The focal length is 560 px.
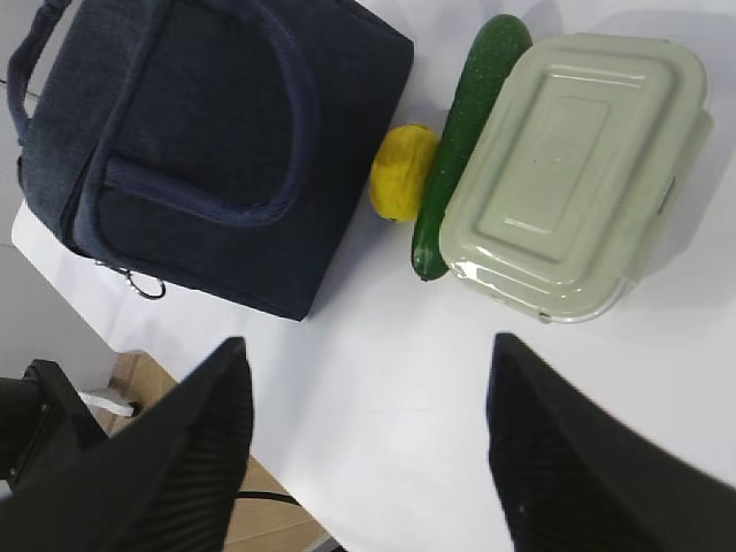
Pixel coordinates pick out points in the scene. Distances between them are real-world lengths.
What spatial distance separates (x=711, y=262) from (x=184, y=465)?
284mm

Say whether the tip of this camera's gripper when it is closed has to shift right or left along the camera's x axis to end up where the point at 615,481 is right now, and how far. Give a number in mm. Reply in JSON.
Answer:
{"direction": "right", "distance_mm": 31}

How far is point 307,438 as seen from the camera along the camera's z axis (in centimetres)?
41.3

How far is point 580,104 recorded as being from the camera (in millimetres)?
284

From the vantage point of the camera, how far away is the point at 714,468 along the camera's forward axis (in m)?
0.262

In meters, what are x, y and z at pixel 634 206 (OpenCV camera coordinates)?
(0.119, -0.022, 0.257)

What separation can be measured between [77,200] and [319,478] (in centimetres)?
24.3

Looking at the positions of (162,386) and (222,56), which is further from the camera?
(162,386)

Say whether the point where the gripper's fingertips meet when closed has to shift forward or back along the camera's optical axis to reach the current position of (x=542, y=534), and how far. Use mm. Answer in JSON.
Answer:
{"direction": "back", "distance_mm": 32}

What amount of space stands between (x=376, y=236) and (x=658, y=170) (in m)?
0.207

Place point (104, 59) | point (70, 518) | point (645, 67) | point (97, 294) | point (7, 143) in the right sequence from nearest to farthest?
point (70, 518) → point (645, 67) → point (104, 59) → point (97, 294) → point (7, 143)

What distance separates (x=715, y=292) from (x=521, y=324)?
0.328 feet

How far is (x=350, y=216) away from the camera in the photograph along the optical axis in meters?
0.432

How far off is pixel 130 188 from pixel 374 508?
24.6cm

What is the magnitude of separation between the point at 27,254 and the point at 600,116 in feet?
2.650

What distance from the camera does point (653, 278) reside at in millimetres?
298

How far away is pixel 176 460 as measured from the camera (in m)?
0.076

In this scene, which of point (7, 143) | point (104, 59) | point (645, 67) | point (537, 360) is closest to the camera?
point (537, 360)

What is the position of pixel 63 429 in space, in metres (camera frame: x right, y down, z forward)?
(-0.303, 0.173, 0.563)

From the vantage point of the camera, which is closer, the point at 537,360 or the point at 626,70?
the point at 537,360

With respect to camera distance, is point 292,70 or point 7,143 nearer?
point 292,70

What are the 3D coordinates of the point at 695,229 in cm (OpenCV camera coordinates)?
(16.6, -1.3, 29.2)

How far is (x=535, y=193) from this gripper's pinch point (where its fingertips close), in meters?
0.193

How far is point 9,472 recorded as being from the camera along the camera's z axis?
0.567m

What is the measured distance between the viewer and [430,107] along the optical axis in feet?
1.373

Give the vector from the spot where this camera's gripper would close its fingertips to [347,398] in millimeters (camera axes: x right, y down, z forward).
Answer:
(-15, 76, 279)

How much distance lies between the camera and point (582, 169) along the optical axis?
27.4 centimetres
